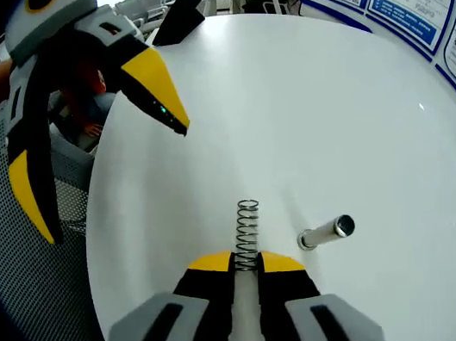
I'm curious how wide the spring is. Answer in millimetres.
15
